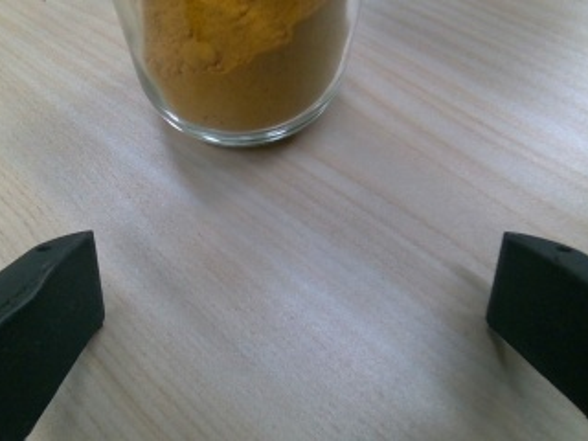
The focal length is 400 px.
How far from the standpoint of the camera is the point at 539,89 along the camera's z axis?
0.580 ft

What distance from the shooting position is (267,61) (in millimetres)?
118

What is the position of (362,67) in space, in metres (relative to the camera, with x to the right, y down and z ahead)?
(0.030, -0.067, 0.178)

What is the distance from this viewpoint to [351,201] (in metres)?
0.145

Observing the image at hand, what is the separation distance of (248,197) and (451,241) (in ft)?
0.233

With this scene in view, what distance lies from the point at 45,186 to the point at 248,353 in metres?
0.097

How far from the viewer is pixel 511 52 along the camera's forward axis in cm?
18.8

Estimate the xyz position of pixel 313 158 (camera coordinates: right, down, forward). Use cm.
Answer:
(0.7, -2.3, 15.3)

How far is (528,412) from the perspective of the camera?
117mm

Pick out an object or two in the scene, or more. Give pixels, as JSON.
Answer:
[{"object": "glass jar", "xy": [237, 63]}]

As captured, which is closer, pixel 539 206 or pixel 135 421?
pixel 135 421

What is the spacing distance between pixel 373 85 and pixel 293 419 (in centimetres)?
13.3

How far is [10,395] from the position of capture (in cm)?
5.9

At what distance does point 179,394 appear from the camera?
0.111 m

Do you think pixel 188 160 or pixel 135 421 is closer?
pixel 135 421

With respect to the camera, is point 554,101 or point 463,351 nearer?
point 463,351

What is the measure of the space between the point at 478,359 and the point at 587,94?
127mm

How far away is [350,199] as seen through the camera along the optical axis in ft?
0.477
